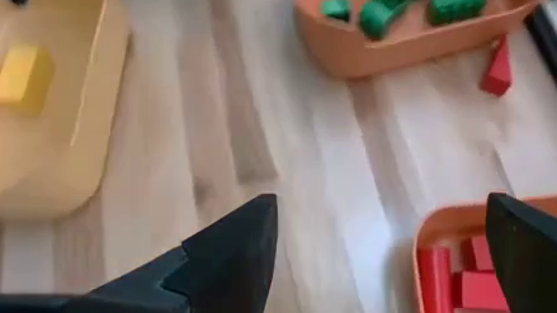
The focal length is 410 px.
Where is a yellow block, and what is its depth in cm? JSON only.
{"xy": [27, 70], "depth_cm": 41.3}
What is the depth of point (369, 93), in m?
0.445
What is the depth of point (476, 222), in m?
0.367
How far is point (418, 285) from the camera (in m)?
0.299
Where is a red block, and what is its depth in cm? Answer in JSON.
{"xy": [433, 256], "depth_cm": 35.2}
